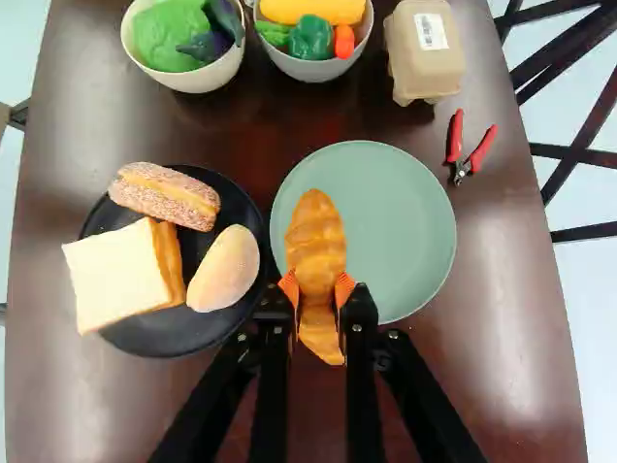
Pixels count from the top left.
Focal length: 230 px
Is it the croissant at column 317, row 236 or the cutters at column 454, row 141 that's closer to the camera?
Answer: The croissant
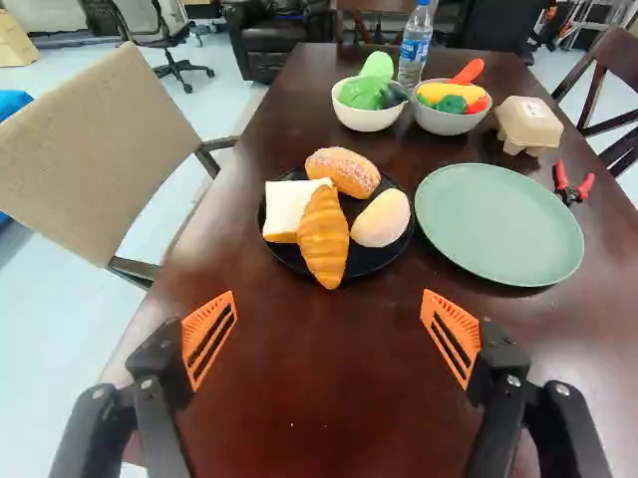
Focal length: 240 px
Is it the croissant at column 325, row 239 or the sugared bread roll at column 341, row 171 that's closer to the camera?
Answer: The croissant
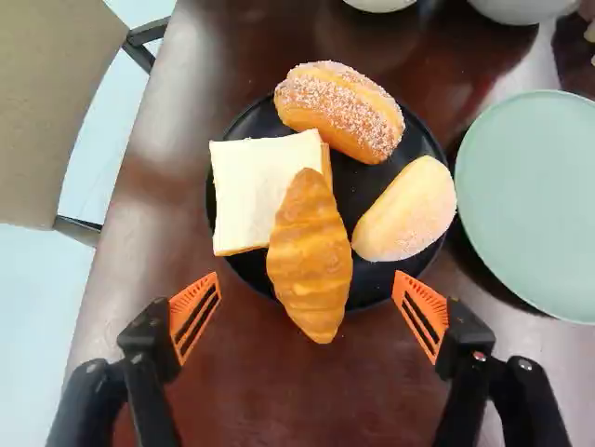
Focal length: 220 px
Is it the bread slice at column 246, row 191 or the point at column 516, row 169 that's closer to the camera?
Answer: The bread slice at column 246, row 191
